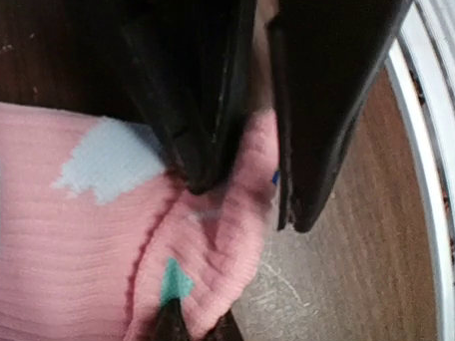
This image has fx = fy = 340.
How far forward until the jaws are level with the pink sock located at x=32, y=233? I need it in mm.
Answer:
About 6mm
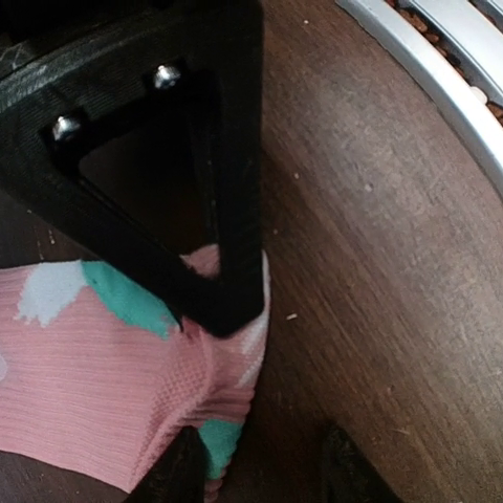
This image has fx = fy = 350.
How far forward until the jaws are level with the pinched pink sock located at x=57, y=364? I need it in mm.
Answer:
About 27mm
